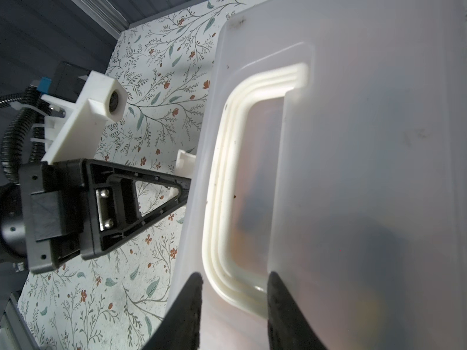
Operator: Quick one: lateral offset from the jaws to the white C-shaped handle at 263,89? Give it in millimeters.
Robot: right 20
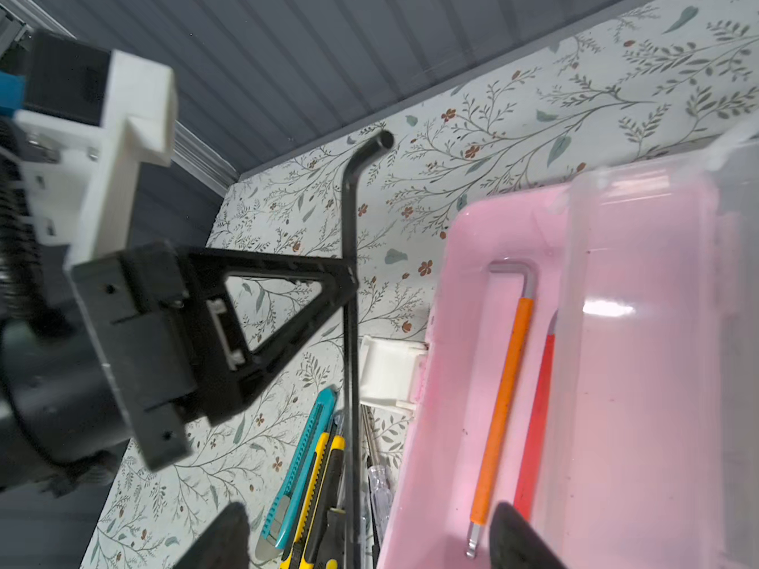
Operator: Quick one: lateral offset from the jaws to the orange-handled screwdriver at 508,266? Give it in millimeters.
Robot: right 124
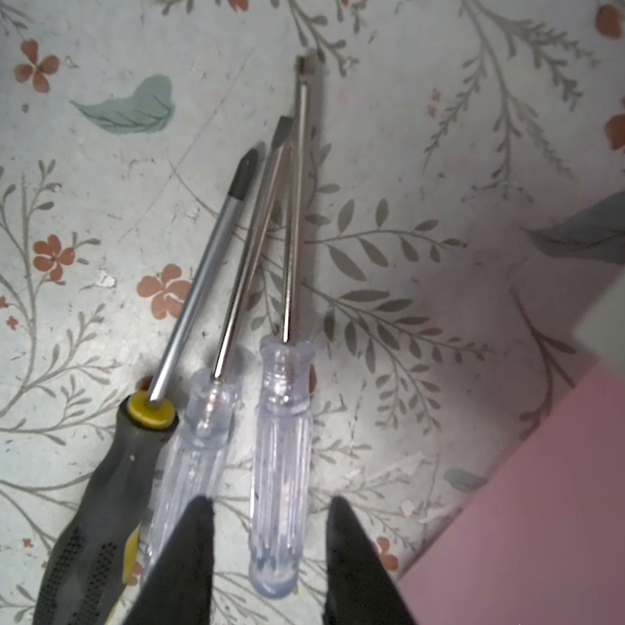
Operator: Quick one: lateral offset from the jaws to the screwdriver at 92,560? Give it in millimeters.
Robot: left 50
